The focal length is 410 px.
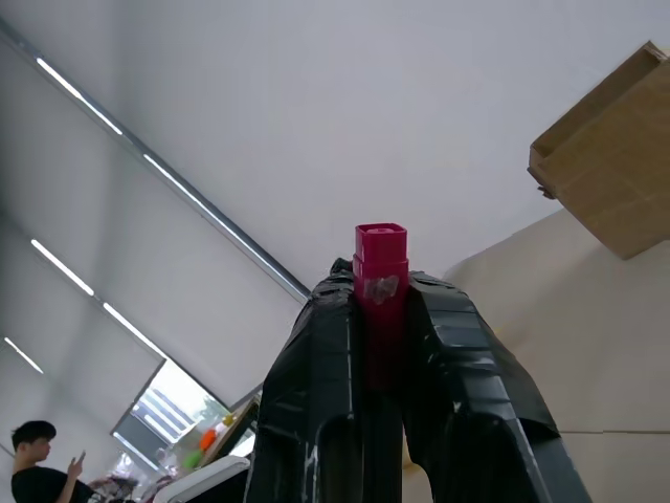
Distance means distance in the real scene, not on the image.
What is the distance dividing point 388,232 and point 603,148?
337 millimetres

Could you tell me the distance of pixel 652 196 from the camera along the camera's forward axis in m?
0.33

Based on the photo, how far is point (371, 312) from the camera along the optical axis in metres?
0.08

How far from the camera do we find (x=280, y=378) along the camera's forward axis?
61 mm

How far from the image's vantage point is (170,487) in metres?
0.18

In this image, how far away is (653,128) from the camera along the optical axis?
304 millimetres

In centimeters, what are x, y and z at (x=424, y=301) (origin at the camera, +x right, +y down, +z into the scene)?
(1.6, 0.9, 7.1)

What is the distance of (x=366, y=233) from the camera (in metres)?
0.07

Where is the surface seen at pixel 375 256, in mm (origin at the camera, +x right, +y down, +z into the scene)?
(8, 1, 75)

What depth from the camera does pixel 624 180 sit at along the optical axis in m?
0.33

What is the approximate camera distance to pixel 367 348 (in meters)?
0.08

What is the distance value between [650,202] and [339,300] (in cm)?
37.1

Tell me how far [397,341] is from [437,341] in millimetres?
15

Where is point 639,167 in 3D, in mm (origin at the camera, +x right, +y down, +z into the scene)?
(245, -67, 323)

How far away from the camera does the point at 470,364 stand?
59mm

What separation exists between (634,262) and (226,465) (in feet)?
1.25

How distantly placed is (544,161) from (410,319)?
34.8cm
